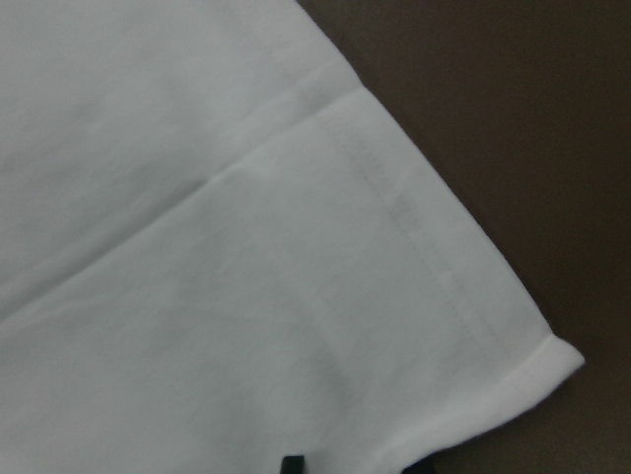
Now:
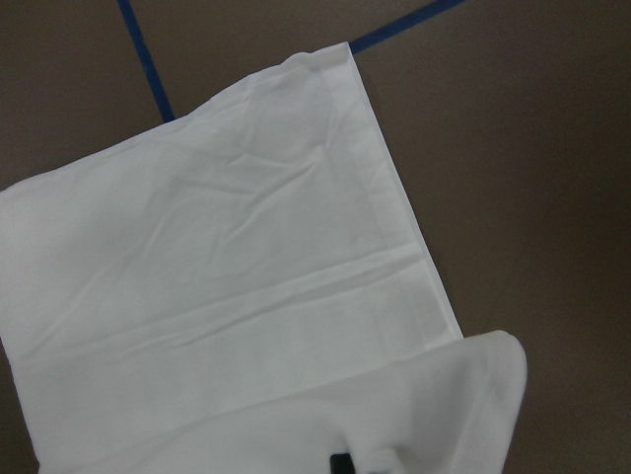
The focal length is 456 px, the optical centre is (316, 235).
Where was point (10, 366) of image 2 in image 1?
out of view
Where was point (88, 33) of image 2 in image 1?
out of view
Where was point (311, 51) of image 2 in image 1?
out of view
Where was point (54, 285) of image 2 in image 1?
out of view
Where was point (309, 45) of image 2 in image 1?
out of view
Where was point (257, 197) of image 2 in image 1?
out of view
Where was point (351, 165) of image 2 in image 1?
out of view
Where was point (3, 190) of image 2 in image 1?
out of view
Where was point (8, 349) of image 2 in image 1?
out of view
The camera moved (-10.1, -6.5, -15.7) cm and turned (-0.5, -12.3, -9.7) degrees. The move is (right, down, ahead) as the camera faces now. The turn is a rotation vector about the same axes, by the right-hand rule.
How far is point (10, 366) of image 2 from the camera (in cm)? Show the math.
Same point in image 1: out of view, so can't triangulate
Depth by eye ≈ 37.9 cm
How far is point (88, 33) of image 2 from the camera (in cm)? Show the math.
Same point in image 1: out of view, so can't triangulate
Depth by eye ≈ 38.9 cm
